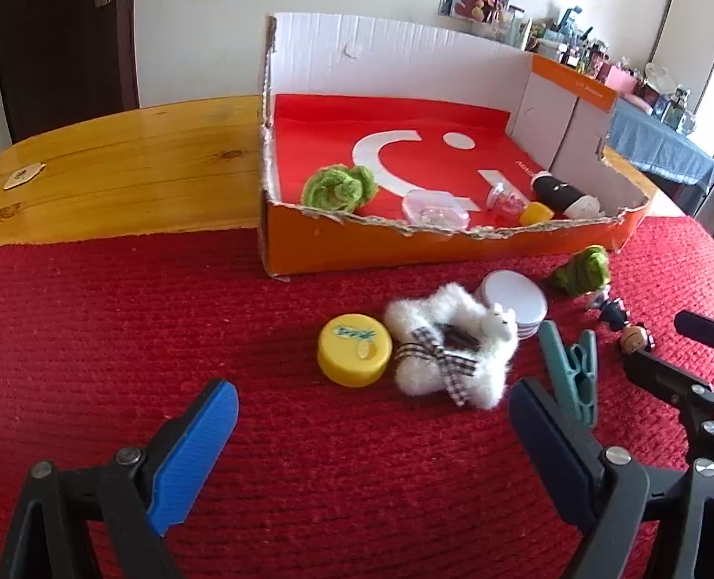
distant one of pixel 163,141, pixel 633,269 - Pixel 163,141.
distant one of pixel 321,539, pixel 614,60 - Pixel 614,60.
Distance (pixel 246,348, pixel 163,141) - 25.1 cm.
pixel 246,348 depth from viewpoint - 14.9 cm.
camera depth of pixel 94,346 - 13.5 cm.
